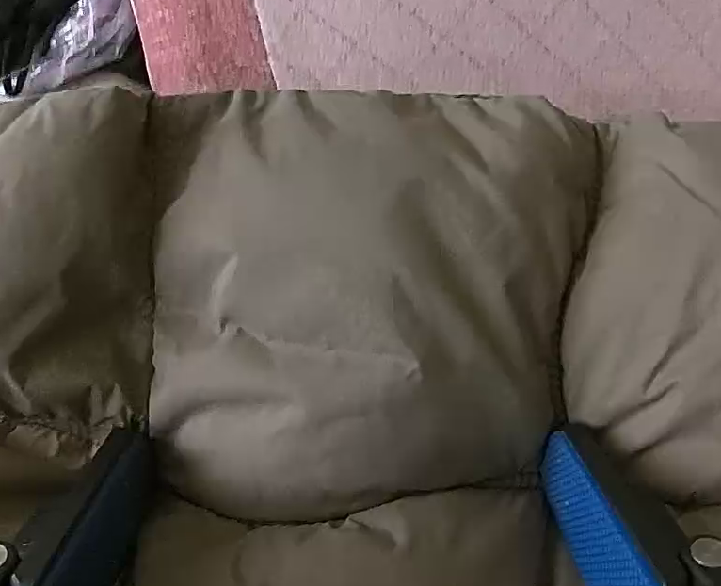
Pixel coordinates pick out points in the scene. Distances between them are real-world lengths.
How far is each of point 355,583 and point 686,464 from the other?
6.7 centimetres

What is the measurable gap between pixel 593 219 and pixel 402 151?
0.04 m

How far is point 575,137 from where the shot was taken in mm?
118

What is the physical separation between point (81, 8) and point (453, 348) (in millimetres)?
403

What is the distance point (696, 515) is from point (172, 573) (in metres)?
0.10

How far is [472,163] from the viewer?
110 mm

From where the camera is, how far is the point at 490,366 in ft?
0.34

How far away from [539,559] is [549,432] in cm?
2.6

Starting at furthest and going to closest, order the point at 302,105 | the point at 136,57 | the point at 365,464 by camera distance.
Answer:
the point at 136,57 → the point at 302,105 → the point at 365,464

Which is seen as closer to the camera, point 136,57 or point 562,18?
point 562,18

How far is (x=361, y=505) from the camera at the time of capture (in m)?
0.10

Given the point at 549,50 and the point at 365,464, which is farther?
the point at 549,50

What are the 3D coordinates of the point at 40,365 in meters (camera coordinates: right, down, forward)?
(-0.066, 0.015, 0.107)

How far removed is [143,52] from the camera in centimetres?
35.1

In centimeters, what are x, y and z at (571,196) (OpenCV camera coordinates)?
(4.4, -2.0, 11.5)

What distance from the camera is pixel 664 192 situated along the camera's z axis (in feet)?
0.36

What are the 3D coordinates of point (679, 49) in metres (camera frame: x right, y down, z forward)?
(0.181, -0.136, 0.271)

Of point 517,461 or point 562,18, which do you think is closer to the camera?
point 517,461

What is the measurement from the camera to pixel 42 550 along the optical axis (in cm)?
7.0

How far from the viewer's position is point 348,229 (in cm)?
10.6

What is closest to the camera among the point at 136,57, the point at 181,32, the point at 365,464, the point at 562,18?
the point at 365,464

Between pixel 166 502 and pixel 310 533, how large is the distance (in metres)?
0.03

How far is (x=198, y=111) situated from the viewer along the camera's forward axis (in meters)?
0.13
